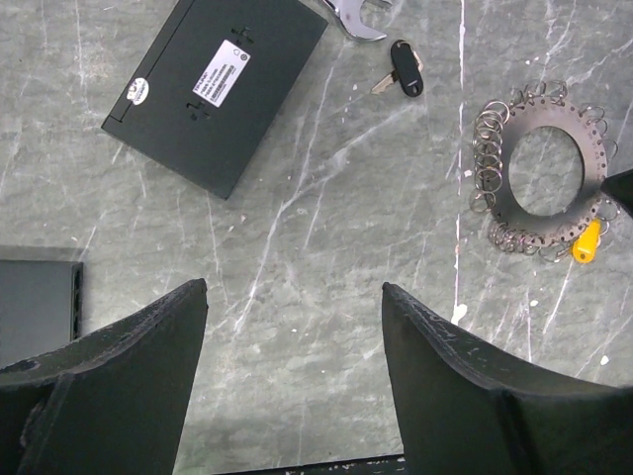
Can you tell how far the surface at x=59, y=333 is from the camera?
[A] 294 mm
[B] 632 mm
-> A
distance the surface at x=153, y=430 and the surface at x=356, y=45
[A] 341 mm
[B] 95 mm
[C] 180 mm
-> A
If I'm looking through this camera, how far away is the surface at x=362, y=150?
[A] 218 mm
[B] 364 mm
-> B
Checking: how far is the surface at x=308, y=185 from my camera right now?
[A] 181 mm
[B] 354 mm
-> B
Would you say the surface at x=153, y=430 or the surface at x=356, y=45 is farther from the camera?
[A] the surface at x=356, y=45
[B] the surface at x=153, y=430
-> A
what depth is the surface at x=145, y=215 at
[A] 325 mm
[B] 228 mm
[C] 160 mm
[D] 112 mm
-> A
